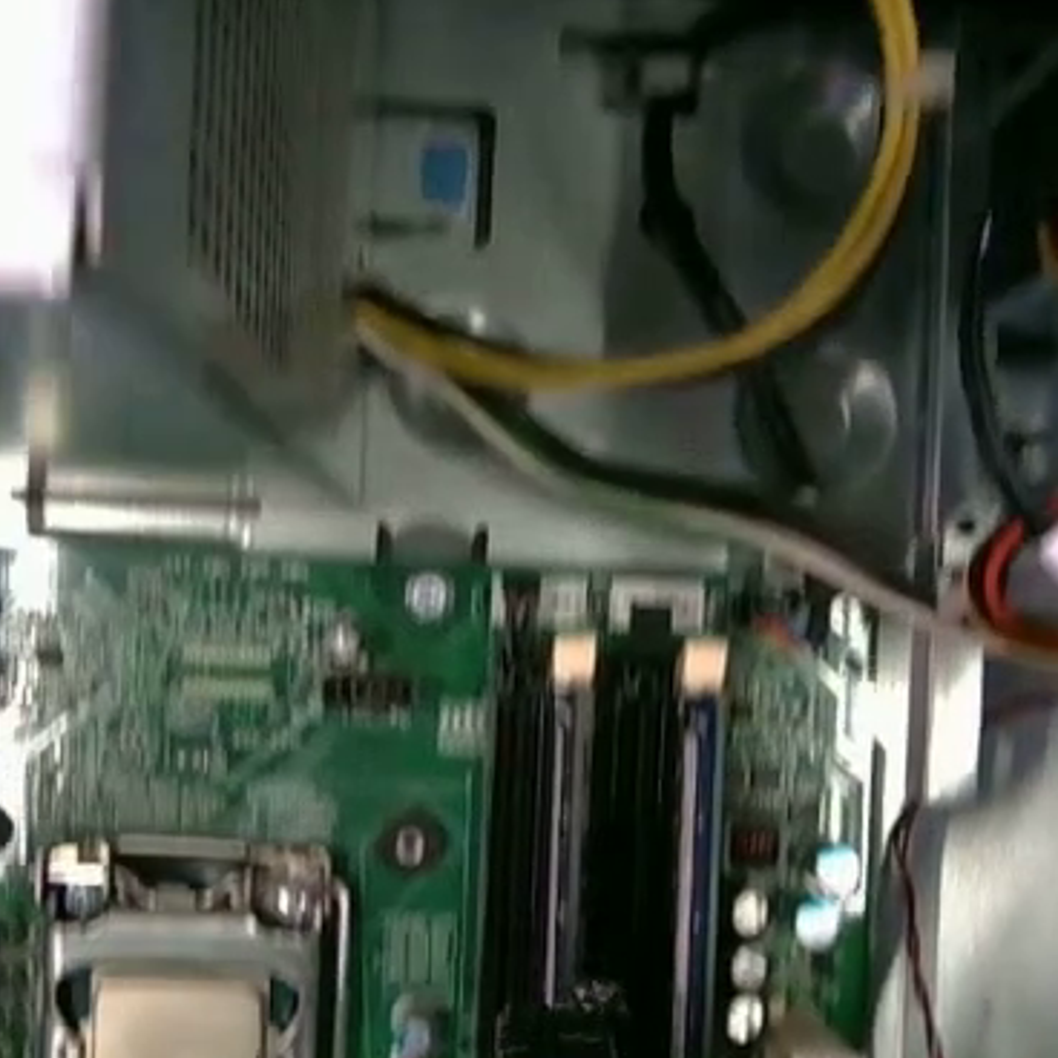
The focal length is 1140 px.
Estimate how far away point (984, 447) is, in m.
0.144
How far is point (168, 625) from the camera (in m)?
0.198
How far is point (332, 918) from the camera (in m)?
0.196
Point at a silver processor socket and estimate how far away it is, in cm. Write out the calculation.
Position in the image: (179, 1047)
Edge pixels: (48, 1031), (341, 1034)
Size in pixels = √((341 - 48)² + (1034 - 1031)²) = 293 px
Physical size ≈ 4.9 cm
Distance = focal length · physical size / size in pixels = 1140 · 4.9 / 293 = 19.1 cm
